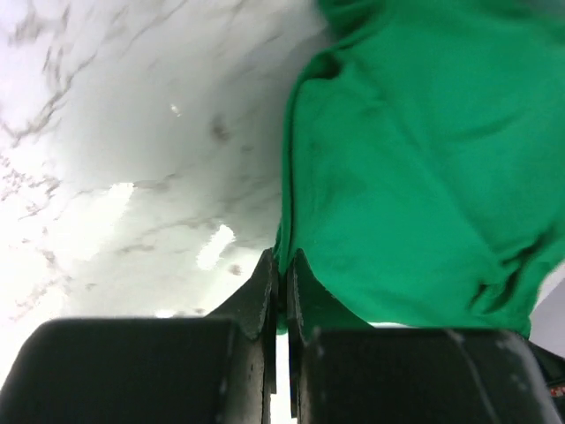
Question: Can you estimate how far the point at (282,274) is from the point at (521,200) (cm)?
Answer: Around 34 cm, point to point.

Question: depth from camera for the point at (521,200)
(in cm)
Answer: I'd estimate 35 cm.

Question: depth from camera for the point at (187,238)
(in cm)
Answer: Close to 17 cm.

